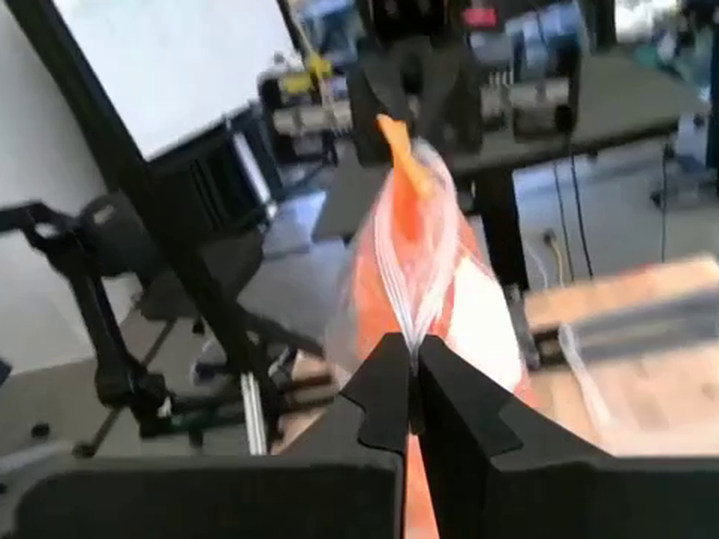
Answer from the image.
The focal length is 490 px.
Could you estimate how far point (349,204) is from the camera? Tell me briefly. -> Depth: 115.5 cm.
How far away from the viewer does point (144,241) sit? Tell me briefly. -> Estimated at 191.2 cm.
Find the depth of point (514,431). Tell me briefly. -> Approximately 6.3 cm.
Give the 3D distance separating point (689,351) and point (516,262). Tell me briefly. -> Best guess: 39.7 cm.
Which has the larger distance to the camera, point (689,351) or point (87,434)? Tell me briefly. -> Point (87,434), I'd say.
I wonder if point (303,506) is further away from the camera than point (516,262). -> No
